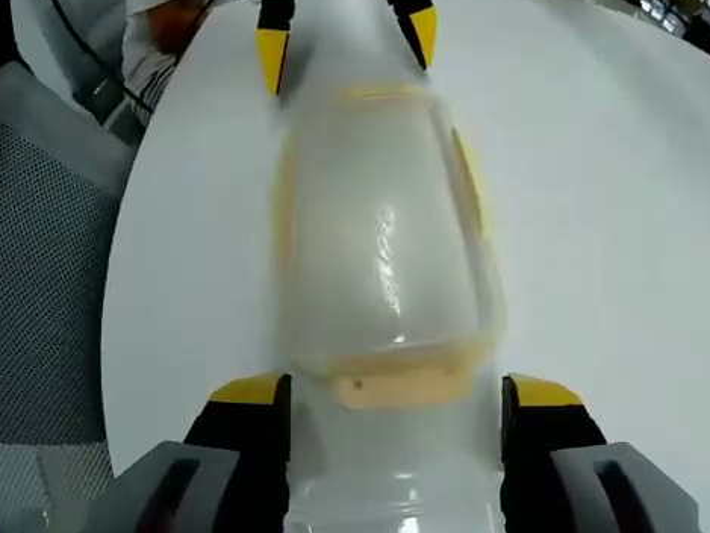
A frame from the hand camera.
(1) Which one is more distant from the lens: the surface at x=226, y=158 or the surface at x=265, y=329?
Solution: surface at x=226, y=158
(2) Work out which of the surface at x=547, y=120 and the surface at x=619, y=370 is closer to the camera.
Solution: surface at x=619, y=370
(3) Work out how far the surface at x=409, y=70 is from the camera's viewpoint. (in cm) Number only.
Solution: 22.3
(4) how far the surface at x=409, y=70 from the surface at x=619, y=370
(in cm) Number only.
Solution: 26.6
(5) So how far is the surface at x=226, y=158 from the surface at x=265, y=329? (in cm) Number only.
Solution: 12.4
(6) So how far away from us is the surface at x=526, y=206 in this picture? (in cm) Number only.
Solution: 17.4
